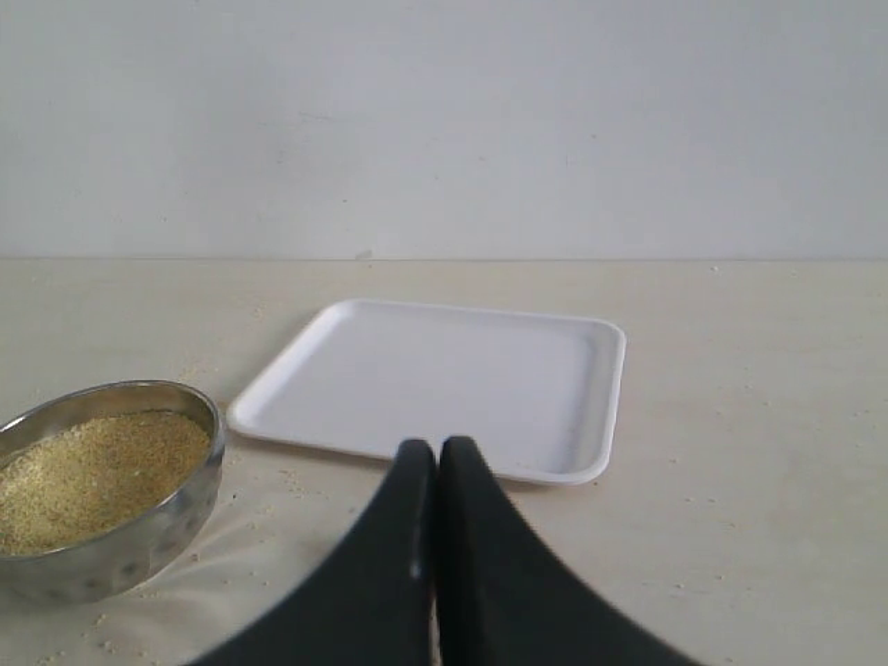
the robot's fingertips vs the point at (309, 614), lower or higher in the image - higher
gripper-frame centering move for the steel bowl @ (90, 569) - left 16 cm / down 15 cm
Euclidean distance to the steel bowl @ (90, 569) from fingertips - 27 cm
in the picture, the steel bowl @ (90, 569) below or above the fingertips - below
